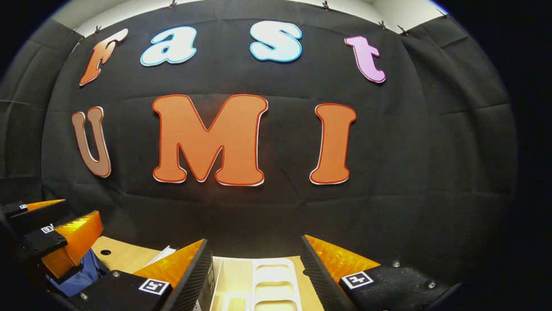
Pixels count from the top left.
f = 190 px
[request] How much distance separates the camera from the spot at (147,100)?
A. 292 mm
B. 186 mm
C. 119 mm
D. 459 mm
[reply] D
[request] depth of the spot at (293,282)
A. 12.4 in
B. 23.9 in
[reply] A
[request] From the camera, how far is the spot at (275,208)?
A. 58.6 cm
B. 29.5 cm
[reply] A
